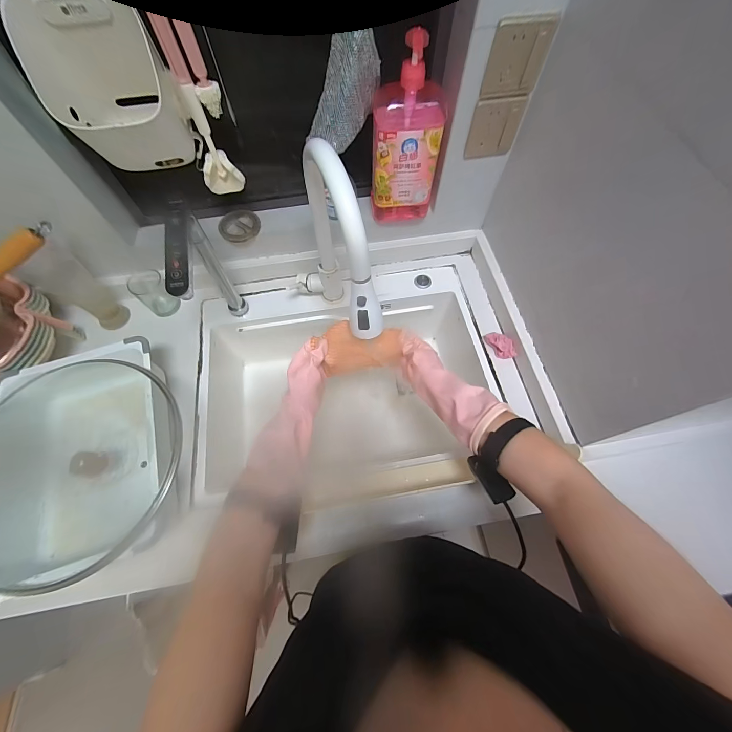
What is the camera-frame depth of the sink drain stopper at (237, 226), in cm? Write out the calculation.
Edge pixels: (217, 226), (260, 226)
Actual span across the view ~ 8.9 cm
Apparent span = 260 - 217 = 43 px
Focal length ~ 320 px
Distance = focal length * actual span / apparent span = 320 * 8.9 / 43 = 66.2 cm
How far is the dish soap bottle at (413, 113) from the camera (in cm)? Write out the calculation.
Edge pixels: (410, 28), (405, 221)
Actual span across the view ~ 33.3 cm
Apparent span = sqrt((410 - 405)**2 + (221 - 28)**2) = 193 px
Distance = focal length * actual span / apparent span = 320 * 33.3 / 193 = 55.2 cm
